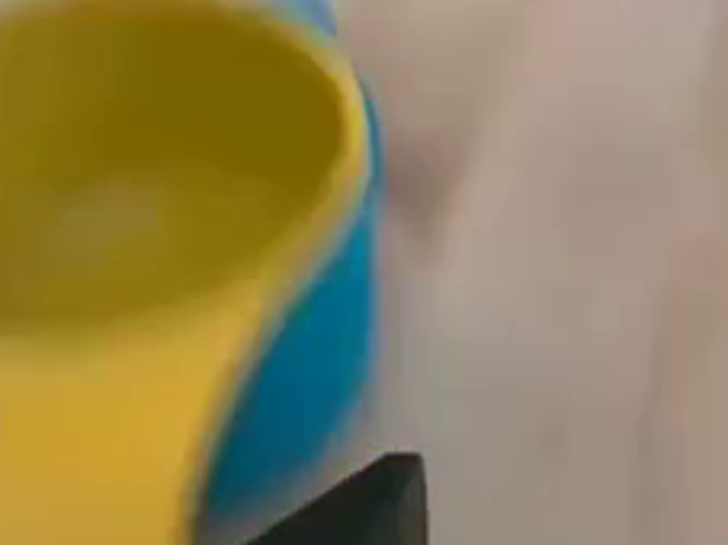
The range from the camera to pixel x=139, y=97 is 191 mm.
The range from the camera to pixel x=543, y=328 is 203 mm.
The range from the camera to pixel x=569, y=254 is 214 mm.
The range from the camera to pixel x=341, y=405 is 189 mm.
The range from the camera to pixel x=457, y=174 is 232 mm.
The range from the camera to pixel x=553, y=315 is 204 mm.
